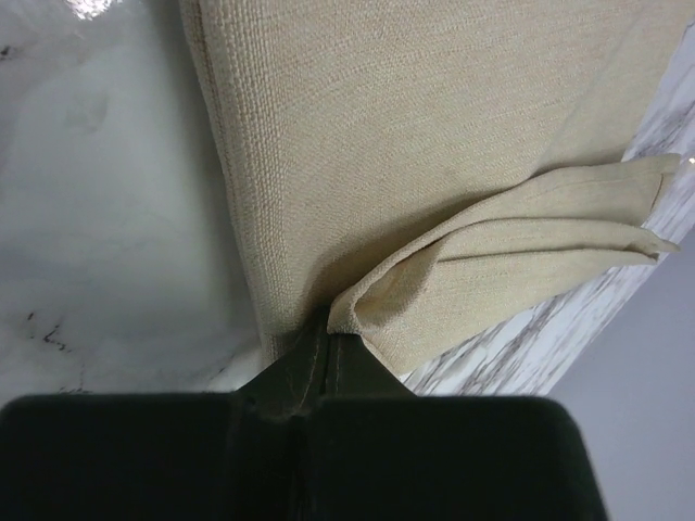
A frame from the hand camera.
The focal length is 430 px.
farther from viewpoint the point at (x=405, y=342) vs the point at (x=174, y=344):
point at (x=405, y=342)
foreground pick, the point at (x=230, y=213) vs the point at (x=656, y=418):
point at (x=230, y=213)
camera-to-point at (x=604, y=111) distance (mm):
205
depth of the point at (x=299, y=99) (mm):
96
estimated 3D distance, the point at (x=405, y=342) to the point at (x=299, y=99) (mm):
108
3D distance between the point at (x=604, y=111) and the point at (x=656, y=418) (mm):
557
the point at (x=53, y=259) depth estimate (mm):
86
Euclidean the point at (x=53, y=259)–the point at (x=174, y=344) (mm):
41
